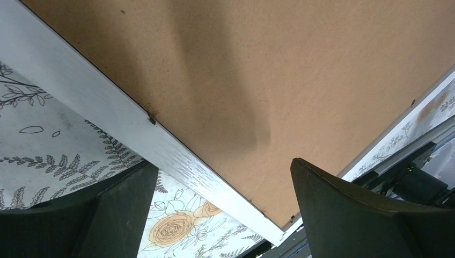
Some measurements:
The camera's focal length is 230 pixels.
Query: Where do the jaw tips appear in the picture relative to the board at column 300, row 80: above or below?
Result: below
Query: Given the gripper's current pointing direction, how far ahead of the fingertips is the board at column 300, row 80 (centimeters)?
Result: 5.0cm
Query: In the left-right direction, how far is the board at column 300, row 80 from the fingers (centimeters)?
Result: 5.3cm to the right
